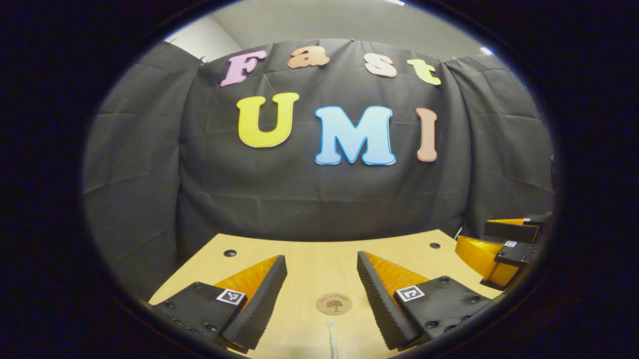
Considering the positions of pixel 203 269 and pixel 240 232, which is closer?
pixel 203 269

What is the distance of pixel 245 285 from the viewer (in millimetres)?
86

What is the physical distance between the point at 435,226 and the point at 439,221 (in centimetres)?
4.5

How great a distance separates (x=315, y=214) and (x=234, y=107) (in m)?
0.808

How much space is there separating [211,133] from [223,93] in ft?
1.005

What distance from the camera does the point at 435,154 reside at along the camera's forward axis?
0.719 m

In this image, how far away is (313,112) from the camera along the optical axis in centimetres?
73.8

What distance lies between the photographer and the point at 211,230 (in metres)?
0.759

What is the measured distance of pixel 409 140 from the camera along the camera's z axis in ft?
2.389

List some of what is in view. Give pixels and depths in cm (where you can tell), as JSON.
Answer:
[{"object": "toothbrush", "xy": [333, 341]}, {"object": "round coaster", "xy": [334, 303], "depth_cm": 33.7}]

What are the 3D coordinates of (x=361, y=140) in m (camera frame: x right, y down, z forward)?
(0.204, -0.246, 0.748)

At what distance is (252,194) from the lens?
0.762m

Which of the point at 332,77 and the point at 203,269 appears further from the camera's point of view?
the point at 332,77

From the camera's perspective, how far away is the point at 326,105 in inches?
28.76

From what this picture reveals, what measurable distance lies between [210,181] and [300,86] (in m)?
0.774

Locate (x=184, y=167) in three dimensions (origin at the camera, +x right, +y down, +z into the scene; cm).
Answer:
(-84.1, -11.8, 72.4)

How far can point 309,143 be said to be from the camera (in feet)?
2.481
